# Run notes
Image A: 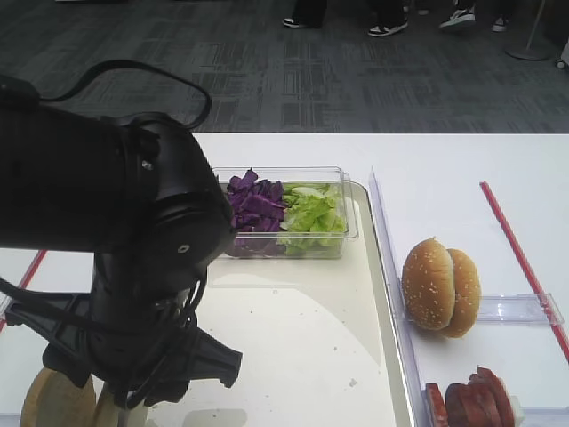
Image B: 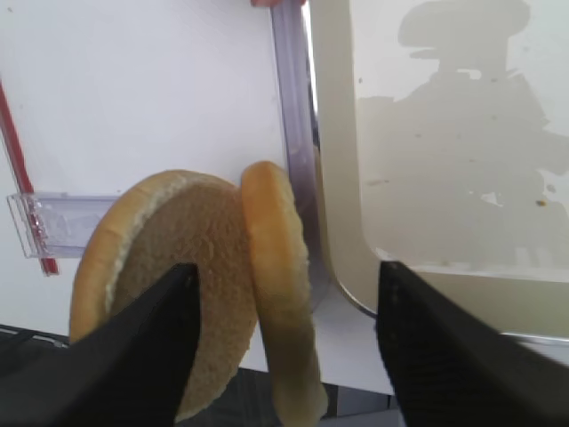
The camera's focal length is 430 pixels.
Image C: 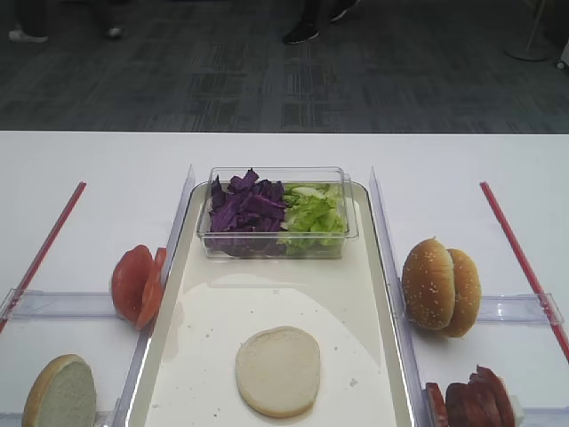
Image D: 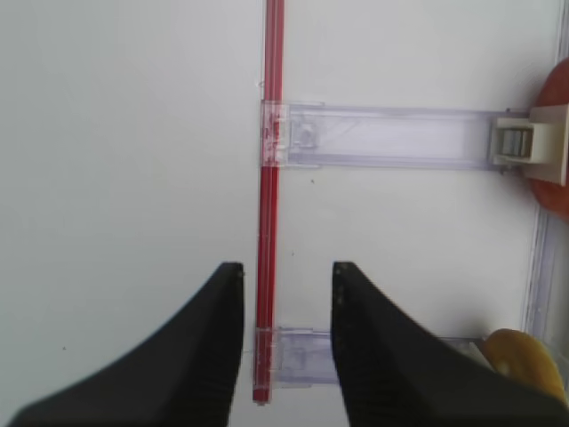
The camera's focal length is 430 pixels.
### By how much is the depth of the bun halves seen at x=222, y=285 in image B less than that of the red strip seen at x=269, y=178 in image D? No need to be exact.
90mm

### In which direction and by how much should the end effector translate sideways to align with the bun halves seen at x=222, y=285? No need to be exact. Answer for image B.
left: 25mm

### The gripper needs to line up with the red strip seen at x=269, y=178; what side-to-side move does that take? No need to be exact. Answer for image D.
left: 10mm

